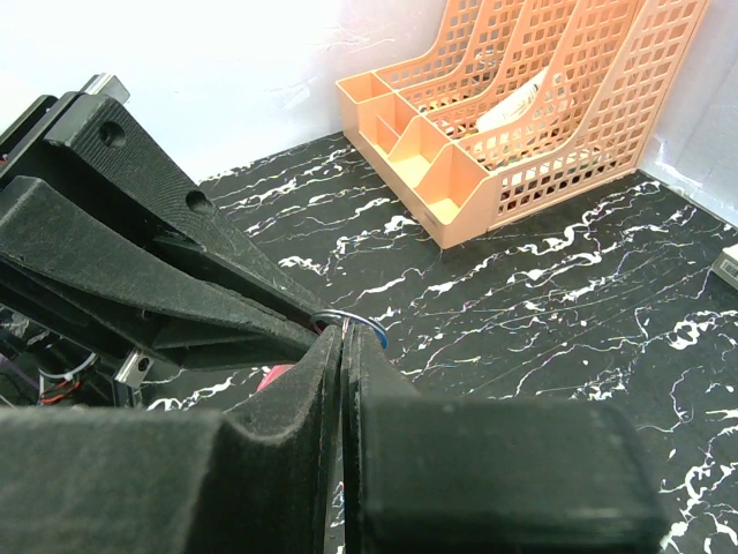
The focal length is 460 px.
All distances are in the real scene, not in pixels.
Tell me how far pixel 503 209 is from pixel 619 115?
17.8cm

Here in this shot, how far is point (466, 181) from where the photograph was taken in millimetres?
567

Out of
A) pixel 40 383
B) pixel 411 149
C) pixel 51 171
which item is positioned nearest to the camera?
pixel 51 171

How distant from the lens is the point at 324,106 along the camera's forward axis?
2.495 ft

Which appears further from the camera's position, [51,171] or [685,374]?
[685,374]

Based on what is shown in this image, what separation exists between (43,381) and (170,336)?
405 mm

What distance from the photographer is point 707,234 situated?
1.791ft

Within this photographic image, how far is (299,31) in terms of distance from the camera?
66.6cm

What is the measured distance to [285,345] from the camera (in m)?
0.173

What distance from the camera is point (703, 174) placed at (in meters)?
0.591

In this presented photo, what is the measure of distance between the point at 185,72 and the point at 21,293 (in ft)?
1.953

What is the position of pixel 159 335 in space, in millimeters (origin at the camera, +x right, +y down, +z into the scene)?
(-83, 21, 178)

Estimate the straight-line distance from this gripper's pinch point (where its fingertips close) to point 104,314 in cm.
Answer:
8.4

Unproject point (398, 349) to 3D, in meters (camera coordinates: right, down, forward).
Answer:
(0.030, 0.071, 0.477)

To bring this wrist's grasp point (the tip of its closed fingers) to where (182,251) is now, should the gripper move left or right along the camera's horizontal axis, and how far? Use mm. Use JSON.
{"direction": "left", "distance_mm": 56}

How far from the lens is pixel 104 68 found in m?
0.588

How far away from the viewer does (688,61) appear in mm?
558

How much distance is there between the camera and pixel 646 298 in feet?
1.614

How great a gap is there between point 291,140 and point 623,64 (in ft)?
1.599

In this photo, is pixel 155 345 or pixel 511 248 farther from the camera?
pixel 511 248

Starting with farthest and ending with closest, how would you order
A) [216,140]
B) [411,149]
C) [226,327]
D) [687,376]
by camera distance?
[216,140]
[411,149]
[687,376]
[226,327]

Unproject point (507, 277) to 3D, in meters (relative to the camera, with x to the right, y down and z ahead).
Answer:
(0.161, -0.004, 0.527)

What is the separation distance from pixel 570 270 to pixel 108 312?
492mm

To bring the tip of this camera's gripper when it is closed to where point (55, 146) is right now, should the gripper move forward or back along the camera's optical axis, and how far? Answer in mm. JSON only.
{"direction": "back", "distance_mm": 19}

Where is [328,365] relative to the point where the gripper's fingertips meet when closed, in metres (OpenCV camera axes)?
(-0.002, 0.003, -0.042)

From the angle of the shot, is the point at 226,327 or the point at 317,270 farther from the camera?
the point at 317,270

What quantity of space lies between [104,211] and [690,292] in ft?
1.833
